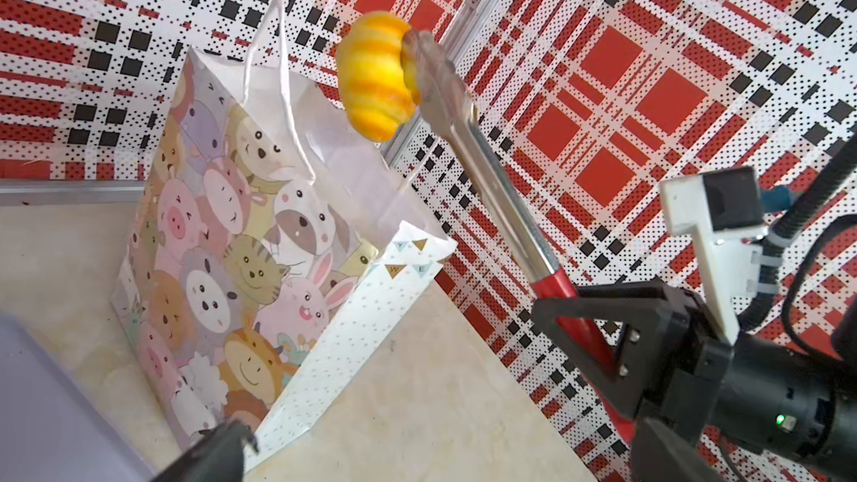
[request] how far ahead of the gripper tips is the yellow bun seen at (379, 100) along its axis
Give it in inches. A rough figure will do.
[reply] 9 inches
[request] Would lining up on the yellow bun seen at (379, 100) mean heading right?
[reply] Nope
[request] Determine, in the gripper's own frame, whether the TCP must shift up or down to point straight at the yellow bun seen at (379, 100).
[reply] Up
